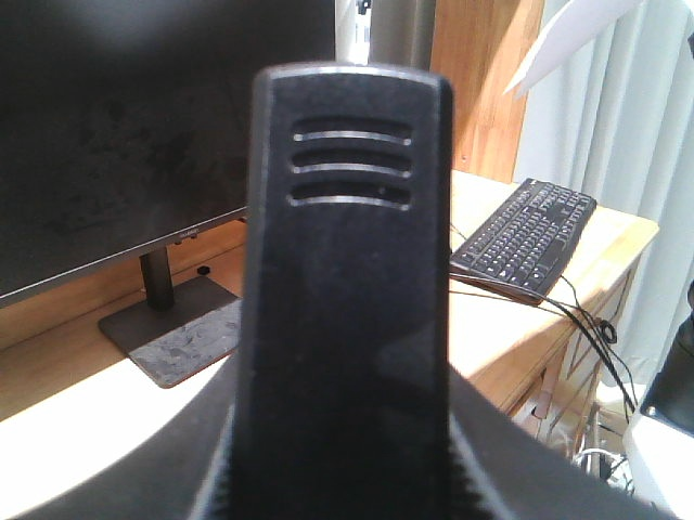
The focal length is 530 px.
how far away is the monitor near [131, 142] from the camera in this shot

56.6cm

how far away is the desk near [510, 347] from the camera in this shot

69.8cm

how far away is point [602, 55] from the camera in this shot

134.6cm

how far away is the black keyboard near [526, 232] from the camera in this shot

93.0cm

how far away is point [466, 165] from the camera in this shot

126.7cm

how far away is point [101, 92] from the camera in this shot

52.8cm

